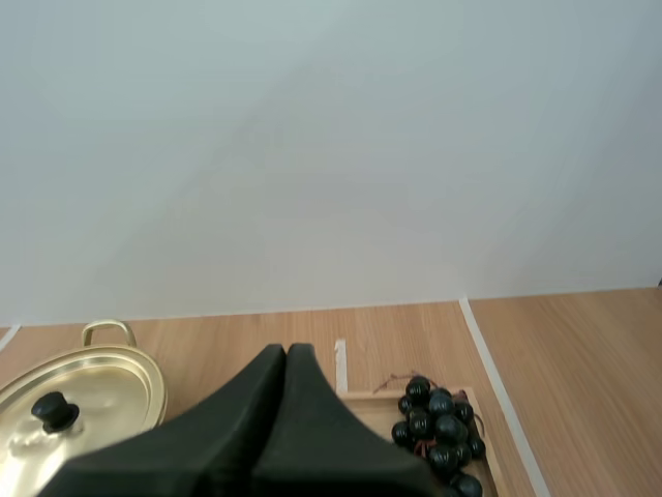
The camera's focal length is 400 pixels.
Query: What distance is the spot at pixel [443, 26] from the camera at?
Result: 13.7 inches.
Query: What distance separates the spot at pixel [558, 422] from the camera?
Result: 15.0 inches.
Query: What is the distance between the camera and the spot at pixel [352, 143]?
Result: 16.1 inches.
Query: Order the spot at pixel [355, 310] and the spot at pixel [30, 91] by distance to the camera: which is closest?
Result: The spot at pixel [30, 91].
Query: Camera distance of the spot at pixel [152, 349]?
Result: 19.8 inches.
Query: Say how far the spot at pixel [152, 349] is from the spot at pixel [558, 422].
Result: 18.2 inches.
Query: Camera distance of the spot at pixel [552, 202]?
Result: 17.8 inches.
